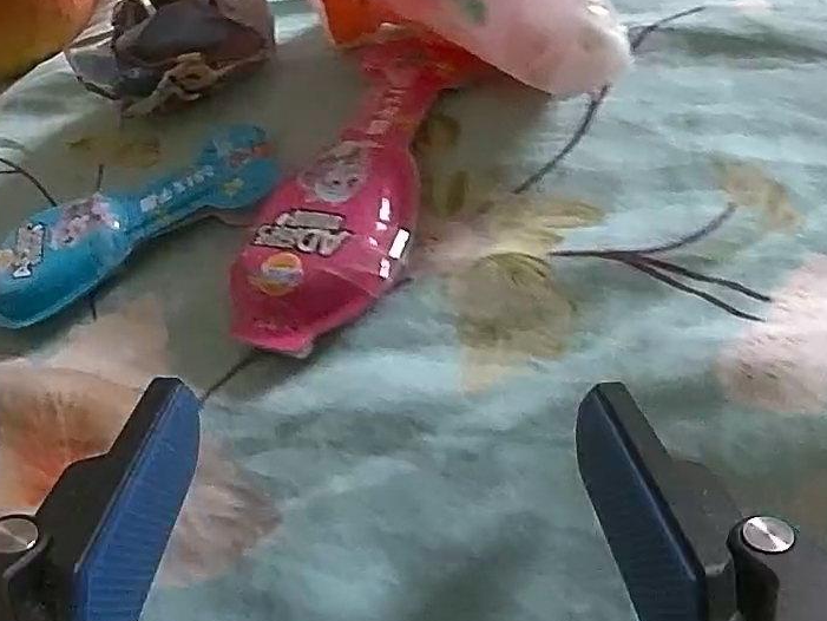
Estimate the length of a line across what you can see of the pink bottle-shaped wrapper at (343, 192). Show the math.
Real span ≈ 3.2 cm
Edges: (299, 171), (413, 226)
Span in pixels = √((413 - 299)² + (226 - 171)²) = 127 px
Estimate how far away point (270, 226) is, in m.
0.172
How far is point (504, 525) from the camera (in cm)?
12.3
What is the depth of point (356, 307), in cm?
15.8
